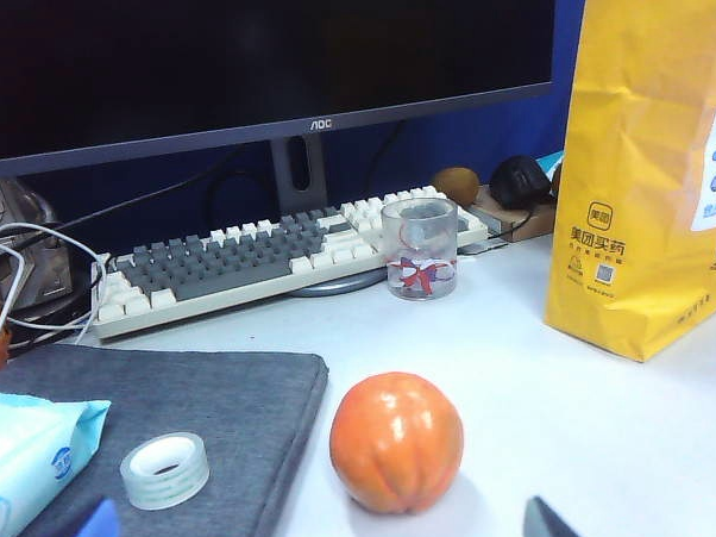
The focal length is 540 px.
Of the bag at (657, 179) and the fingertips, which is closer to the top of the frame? The bag at (657, 179).
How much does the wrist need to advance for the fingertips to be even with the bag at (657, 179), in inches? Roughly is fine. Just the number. 12
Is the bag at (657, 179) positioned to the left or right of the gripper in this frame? right
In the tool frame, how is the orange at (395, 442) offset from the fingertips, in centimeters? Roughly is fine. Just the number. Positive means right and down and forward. (2, 13, 14)
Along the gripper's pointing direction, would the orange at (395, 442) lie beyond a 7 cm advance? Yes.
